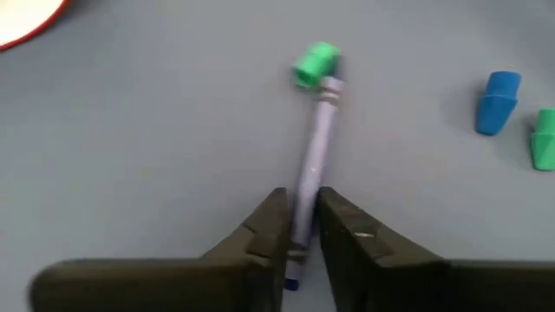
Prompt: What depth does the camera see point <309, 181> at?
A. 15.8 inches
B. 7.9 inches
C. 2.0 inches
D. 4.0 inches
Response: D

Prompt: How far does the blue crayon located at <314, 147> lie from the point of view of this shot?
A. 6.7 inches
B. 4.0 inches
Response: B

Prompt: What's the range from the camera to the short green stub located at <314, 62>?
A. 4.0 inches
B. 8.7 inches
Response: A

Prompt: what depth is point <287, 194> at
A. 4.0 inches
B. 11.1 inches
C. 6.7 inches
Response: A

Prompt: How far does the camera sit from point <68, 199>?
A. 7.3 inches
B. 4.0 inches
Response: B

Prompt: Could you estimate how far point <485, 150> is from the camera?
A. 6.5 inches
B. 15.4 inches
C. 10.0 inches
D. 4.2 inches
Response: D

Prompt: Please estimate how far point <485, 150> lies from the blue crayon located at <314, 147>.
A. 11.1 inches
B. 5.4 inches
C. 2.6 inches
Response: C

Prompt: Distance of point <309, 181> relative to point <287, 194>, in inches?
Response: 0.4 inches

